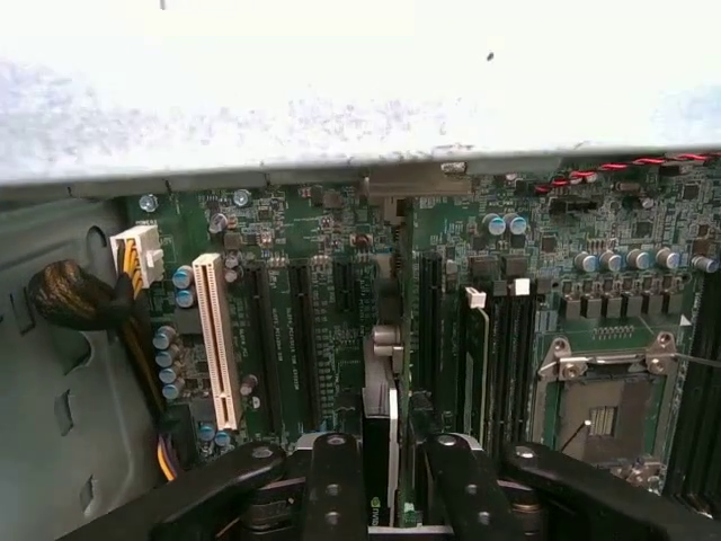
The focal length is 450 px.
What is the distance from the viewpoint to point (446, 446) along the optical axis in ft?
0.34

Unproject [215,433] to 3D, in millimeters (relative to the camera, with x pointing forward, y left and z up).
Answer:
(226, 74, -81)

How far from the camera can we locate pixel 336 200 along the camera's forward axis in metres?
0.20

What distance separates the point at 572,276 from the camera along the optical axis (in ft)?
0.71

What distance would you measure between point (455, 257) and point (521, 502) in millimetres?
130

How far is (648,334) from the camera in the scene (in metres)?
0.23

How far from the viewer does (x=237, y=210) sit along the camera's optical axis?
0.656 feet

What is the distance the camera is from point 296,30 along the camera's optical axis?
0.05 m

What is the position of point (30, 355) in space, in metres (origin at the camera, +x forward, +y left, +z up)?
(0.145, 0.108, -0.026)

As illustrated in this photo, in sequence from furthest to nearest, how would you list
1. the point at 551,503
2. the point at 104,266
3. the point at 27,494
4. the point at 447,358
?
the point at 447,358
the point at 104,266
the point at 27,494
the point at 551,503

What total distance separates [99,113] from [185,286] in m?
0.16

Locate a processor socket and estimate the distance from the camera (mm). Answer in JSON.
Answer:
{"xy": [603, 411], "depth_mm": 239}

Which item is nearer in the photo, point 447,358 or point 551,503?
point 551,503

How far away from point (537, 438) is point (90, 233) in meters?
0.24

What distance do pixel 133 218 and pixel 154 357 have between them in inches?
2.66

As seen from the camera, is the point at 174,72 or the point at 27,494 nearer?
the point at 174,72

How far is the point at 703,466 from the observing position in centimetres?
25.0

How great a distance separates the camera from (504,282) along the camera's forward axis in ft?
0.65

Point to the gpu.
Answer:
[383, 445]
